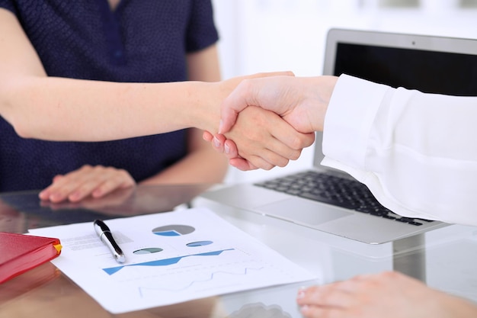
Which lies at a shorter distance from the camera: the laptop keyboard or the pen? Answer in a sentence. Answer: It's the pen.
From where the camera stands, is pixel (x=449, y=210) or pixel (x=100, y=189) closer? Answer in a sentence. Answer: I'd say pixel (x=449, y=210).
For this image, determine the depth of the printed document. Use centimetres. Tell me briefly. Answer: About 105.6 centimetres from the camera.
From where this photo was taken, how far away is pixel (x=322, y=245) in centimetres? Tell me briefly. Answer: 112.1 centimetres or so.
Estimate the distance between the camera and pixel (x=221, y=88). Use centimetres. Answer in a sentence. Answer: It's roughly 127.8 centimetres from the lens.
